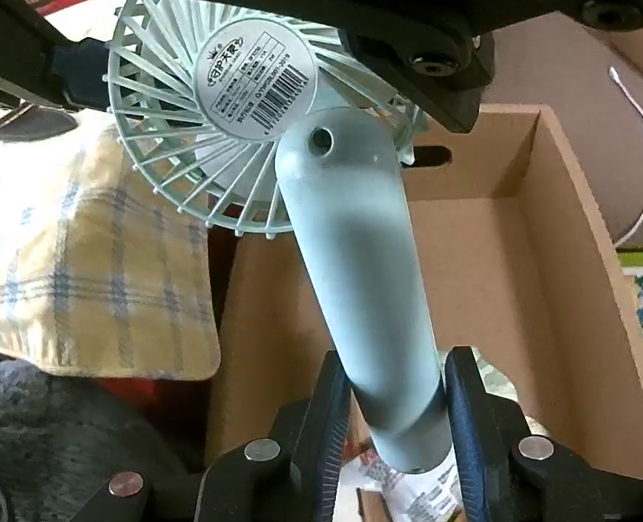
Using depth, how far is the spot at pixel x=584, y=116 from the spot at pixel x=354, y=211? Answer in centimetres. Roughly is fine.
51 centimetres
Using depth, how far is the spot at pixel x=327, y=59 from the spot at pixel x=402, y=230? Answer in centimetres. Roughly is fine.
4 centimetres
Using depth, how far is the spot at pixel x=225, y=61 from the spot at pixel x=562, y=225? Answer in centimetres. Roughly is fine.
30 centimetres
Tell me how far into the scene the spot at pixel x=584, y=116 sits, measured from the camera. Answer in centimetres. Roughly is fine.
46 centimetres
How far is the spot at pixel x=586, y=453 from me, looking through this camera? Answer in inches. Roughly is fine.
10 inches
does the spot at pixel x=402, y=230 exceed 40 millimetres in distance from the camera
yes
